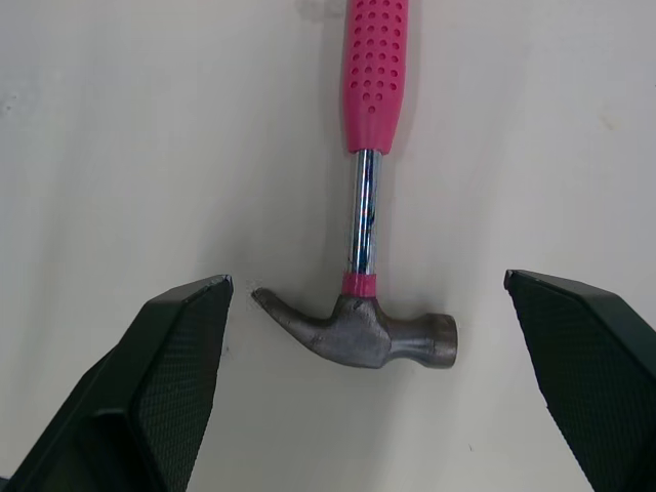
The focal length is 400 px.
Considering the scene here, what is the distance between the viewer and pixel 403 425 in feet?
0.485

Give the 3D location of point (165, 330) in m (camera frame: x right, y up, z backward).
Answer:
(-0.028, -0.014, -0.067)

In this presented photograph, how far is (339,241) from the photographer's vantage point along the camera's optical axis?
5.92 inches

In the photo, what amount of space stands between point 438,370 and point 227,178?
0.106 metres

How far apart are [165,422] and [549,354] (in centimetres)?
7.4

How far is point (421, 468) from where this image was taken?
0.147 metres

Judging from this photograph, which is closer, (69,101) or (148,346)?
(148,346)

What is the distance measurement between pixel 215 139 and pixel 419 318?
100 millimetres

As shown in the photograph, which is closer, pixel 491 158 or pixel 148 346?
pixel 148 346

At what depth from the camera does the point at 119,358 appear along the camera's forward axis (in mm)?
63

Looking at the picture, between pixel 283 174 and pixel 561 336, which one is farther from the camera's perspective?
pixel 283 174

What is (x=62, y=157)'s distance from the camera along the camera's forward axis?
0.154 m

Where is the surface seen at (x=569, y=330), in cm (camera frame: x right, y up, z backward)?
(4.5, -1.6, -7.6)

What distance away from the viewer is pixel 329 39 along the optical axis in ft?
0.503

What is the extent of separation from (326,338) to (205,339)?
2.36 inches

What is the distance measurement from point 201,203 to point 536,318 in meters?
0.118

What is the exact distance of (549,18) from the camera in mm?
151

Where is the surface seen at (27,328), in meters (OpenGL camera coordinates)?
(-0.115, -0.031, -0.153)

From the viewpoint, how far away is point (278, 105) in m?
0.153

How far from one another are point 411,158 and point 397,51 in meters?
0.037

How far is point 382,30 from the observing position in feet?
0.466
